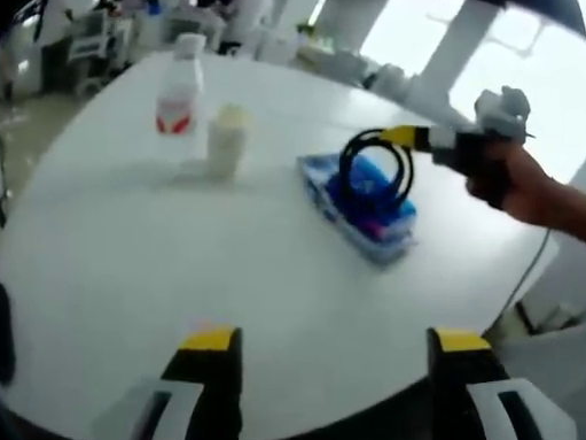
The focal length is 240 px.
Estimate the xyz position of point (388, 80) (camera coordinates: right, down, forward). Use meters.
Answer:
(0.930, -1.466, 2.105)

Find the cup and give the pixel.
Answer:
[226, 141]

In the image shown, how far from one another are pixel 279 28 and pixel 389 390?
458.6cm

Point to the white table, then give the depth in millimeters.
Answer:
[126, 271], 187 millimeters

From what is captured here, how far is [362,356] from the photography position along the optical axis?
0.649 ft

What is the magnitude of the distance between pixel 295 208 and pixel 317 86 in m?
0.74

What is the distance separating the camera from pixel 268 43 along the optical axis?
93.02 inches

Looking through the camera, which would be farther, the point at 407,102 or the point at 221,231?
the point at 407,102

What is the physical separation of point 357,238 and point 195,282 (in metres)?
0.20

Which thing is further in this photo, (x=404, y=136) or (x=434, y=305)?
(x=434, y=305)

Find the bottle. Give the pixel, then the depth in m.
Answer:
(178, 98), 0.215 m

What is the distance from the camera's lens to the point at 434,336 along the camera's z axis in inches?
3.54

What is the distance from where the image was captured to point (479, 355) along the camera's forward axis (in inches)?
2.60

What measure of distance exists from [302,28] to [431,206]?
11.469ft

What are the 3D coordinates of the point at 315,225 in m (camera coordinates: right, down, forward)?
(0.029, 0.007, 0.307)

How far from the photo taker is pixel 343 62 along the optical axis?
138.3cm

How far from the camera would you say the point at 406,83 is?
2.12m

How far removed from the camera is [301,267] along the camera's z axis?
0.26 meters

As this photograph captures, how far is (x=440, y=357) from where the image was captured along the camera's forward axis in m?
0.07

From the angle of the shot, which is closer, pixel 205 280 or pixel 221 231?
pixel 205 280
